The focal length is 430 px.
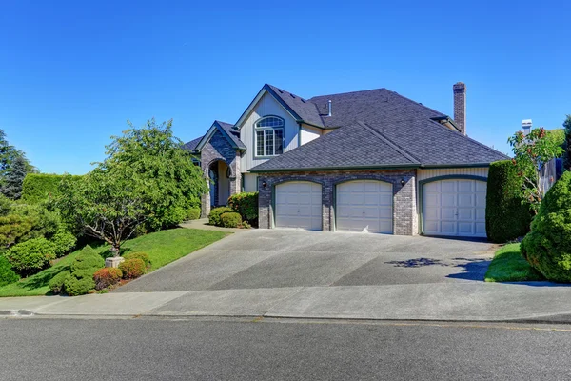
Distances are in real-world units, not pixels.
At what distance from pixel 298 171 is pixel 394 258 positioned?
8.95 meters

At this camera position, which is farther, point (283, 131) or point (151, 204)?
point (283, 131)

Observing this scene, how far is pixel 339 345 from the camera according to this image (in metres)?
6.55

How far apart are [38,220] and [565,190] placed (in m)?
21.6

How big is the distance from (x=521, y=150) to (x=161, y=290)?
1077 centimetres

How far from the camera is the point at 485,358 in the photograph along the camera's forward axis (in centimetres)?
557

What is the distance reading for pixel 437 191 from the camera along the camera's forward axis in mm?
18734

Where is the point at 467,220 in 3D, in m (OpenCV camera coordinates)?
(7.71, 1.27, 18.20)

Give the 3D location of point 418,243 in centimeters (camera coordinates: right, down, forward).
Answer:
(509, 203, 1652)

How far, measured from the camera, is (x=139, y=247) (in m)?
20.1

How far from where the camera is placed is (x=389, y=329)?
7227mm

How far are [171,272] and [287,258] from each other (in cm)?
397

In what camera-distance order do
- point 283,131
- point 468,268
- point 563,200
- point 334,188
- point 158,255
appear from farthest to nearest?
point 283,131, point 334,188, point 158,255, point 468,268, point 563,200

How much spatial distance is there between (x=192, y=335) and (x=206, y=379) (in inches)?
91.8

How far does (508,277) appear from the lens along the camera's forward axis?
9734mm

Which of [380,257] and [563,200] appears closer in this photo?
[563,200]

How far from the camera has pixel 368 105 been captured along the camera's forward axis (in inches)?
1126

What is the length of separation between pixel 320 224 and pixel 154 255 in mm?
8142

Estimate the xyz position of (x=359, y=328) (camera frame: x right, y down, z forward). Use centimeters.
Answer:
(127, 237, 743)

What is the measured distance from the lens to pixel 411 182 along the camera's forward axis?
18656 mm

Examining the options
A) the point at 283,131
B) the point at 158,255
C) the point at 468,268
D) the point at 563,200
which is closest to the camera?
the point at 563,200

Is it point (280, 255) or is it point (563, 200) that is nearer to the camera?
point (563, 200)

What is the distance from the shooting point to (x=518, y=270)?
10.1m
